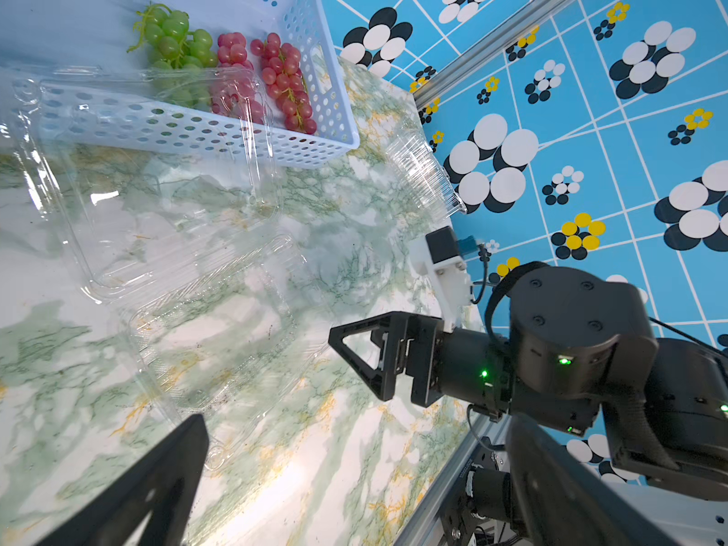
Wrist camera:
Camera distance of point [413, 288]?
About 576 millimeters.
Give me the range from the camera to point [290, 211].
About 398 millimeters.
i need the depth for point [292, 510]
About 318 millimeters.
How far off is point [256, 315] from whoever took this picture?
About 331 millimeters.
